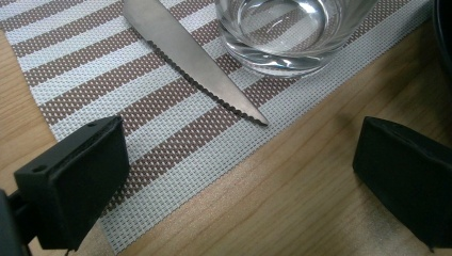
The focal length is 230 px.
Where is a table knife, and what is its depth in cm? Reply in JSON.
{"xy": [194, 57], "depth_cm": 11.5}
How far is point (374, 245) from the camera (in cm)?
8.4
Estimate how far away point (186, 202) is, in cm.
9.0
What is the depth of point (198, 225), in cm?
8.7
